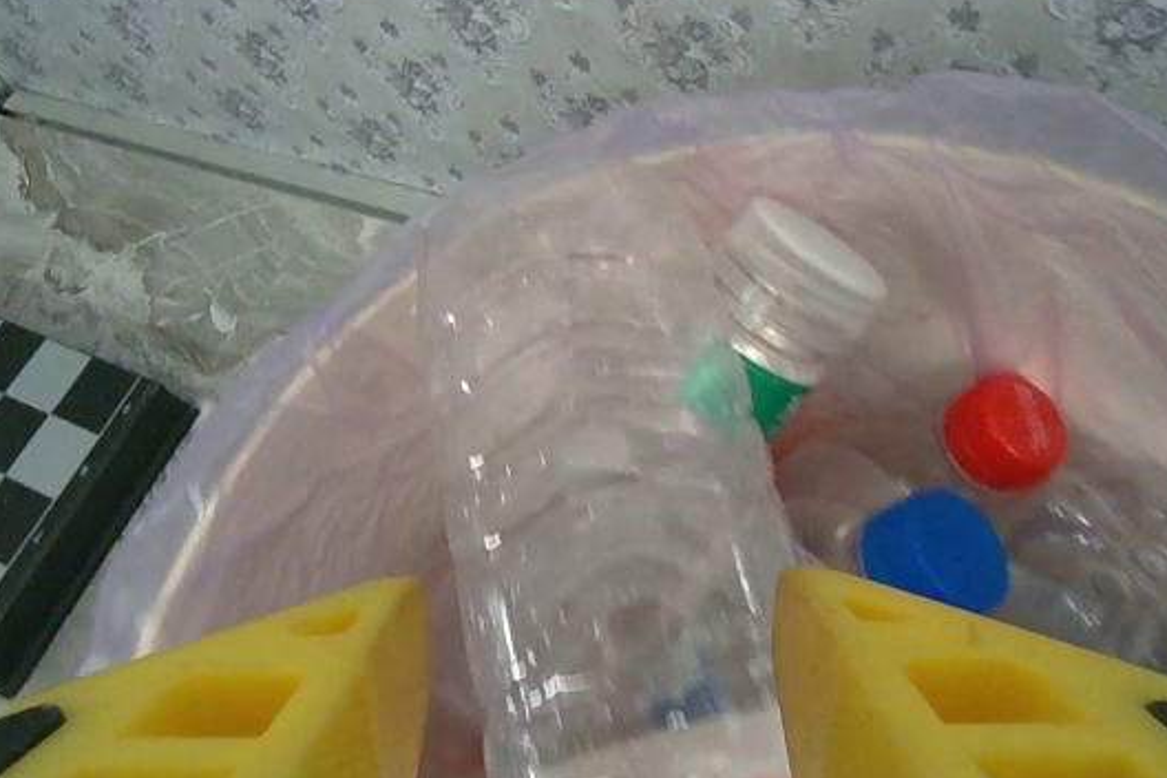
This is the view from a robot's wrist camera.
1. which direction does the bottle at pixel (622, 540) need to be dragged to reach the bin at pixel (1059, 242), right or left?
Right
2. Looking at this image, is the red cap at pixel (1004, 432) narrow enough for a gripper whose fingers open to 55 millimetres?
Yes
3. Relative to the white cap at pixel (814, 288), is the red cap at pixel (1004, 432) up or down in the image?
Down
